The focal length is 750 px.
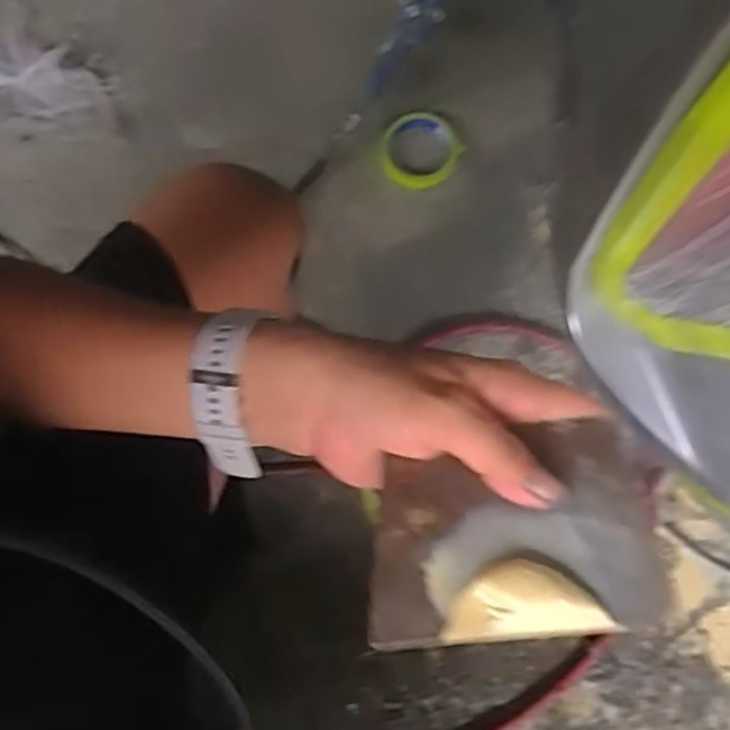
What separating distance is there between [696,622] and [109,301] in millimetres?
714

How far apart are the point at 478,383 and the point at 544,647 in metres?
0.561

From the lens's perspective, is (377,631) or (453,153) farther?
(453,153)

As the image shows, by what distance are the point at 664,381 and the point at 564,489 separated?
7.7cm

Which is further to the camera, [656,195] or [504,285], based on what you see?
[504,285]

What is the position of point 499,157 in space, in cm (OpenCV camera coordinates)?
(16.3, -25.0, 91.1)

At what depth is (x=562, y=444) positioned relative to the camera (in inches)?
12.68

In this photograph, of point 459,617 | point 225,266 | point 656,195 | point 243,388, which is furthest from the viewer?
point 225,266

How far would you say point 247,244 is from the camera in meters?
0.587

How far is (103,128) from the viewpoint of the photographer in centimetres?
96.5

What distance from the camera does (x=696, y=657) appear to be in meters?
0.786

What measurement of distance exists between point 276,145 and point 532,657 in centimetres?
65.5

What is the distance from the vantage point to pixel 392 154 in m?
0.949

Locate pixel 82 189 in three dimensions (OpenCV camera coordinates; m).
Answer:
(-0.352, -0.219, 0.954)

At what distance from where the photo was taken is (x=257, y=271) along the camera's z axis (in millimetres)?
590

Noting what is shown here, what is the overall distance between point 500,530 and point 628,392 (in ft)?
0.310

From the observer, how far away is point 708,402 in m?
0.327

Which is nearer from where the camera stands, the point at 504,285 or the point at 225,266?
the point at 225,266

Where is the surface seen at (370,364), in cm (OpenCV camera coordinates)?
(0.2, 0.0, 32.2)

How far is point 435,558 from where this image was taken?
12.48 inches

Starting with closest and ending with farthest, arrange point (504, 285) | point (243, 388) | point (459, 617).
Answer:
point (459, 617), point (243, 388), point (504, 285)

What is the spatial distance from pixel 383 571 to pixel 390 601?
13 millimetres

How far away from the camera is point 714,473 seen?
1.116 ft
